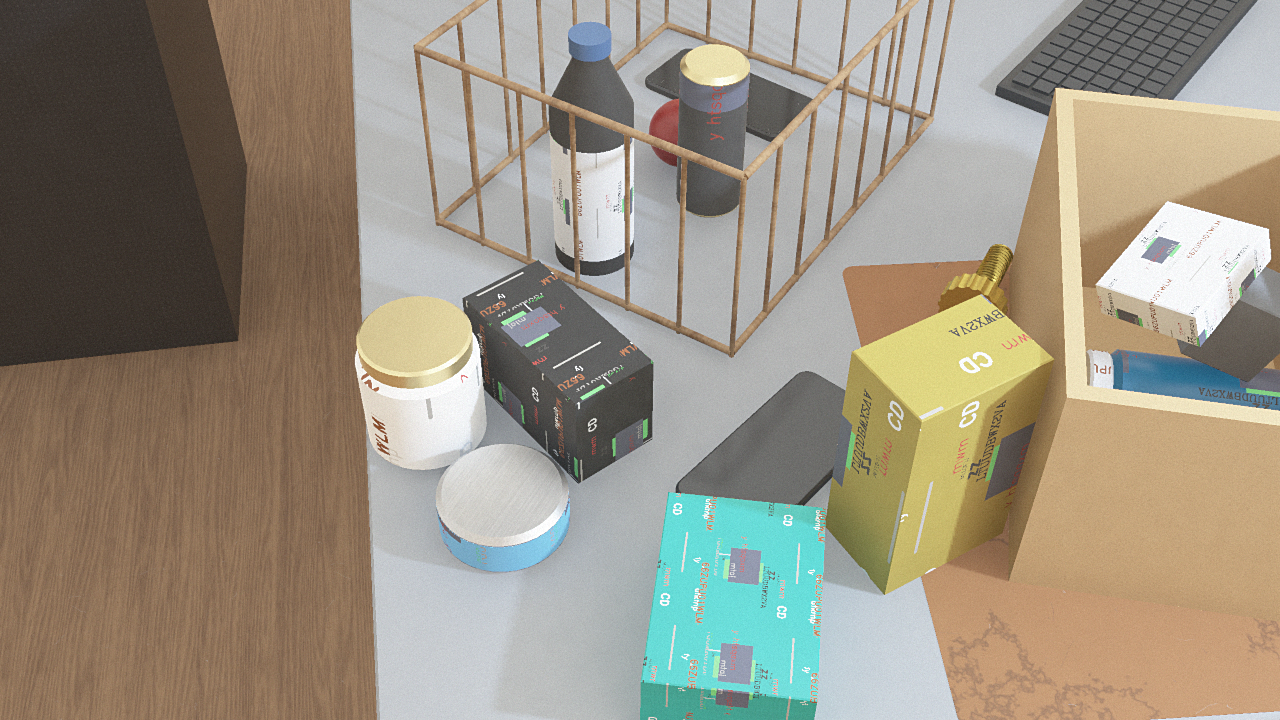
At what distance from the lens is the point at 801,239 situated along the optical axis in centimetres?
107.3

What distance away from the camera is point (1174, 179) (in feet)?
3.325

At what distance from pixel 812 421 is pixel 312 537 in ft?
3.577

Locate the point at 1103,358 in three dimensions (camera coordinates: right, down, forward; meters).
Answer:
(0.308, -0.001, 0.951)

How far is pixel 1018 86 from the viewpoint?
4.151 ft

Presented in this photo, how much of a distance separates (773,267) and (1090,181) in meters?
0.243

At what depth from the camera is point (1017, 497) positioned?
0.915 metres

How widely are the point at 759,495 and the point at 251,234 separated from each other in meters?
1.600

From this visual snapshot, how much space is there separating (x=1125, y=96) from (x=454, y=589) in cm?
56.3

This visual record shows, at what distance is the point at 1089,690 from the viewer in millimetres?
850

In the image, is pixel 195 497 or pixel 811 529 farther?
pixel 195 497

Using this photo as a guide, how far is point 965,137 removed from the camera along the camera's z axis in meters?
1.235

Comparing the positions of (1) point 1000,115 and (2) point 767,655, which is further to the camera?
(1) point 1000,115

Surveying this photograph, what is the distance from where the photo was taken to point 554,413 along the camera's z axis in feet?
3.074

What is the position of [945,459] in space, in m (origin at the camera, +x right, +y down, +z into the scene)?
(0.176, 0.057, 0.824)

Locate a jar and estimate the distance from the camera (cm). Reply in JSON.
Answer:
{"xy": [421, 382], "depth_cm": 90.6}

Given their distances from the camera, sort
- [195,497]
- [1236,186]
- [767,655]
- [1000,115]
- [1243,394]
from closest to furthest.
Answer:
[767,655] < [1243,394] < [1236,186] < [1000,115] < [195,497]

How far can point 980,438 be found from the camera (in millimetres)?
830
